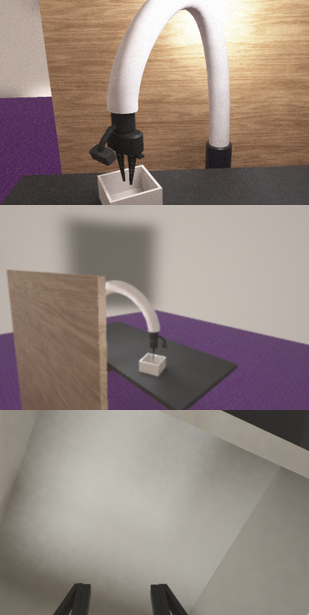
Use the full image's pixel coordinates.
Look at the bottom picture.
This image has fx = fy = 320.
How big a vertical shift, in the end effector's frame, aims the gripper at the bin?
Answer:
Up by 3 millimetres
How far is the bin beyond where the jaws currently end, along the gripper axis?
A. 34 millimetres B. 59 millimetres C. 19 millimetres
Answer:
B. 59 millimetres
